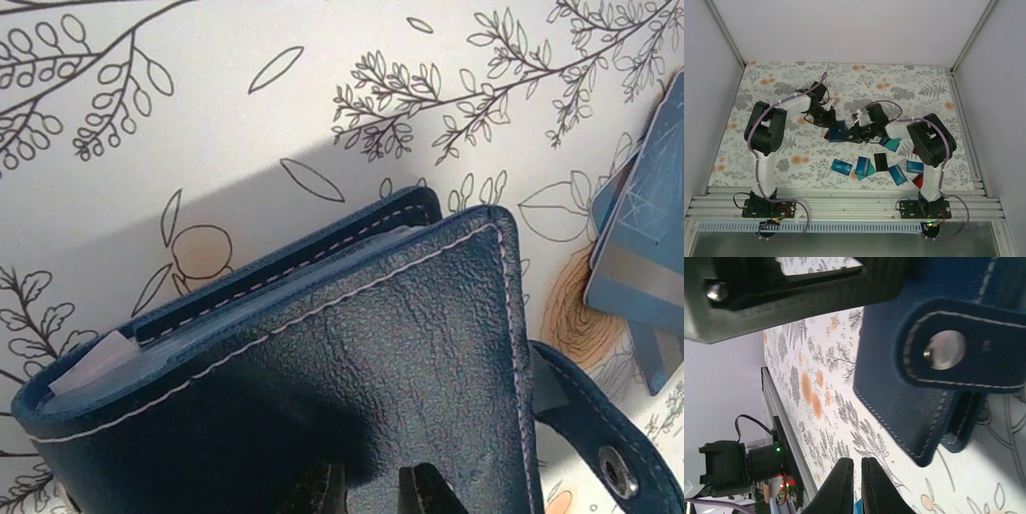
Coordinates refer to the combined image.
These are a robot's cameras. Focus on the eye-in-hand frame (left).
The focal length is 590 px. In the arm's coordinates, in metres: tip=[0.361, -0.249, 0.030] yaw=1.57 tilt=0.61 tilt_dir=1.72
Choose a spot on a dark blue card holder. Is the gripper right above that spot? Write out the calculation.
Dark blue card holder: at (382, 351)
Where the gripper would land: (367, 487)
Error right in the picture ≈ 0.003 m
Error up in the picture ≈ 0.025 m
Picture right, in the arm's axes = (cos(yaw), sin(yaw)) = (cos(1.57), sin(1.57)) = (0.001, 1.000)
Picture up, in the arm's axes = (-sin(yaw), cos(yaw)) = (-1.000, 0.001)
Move = error right × picture right + error up × picture up = 0.003 × (0.001, 1.000) + 0.025 × (-1.000, 0.001) = (-0.025, 0.003) m
New position = tip + move = (0.361, -0.249) + (-0.025, 0.003) = (0.336, -0.246) m
Distance to move = √((-0.025)² + 0.003²) = 0.025 m
Lined up (within 0.02 m)? 0.025 ≥ 0.02, so no
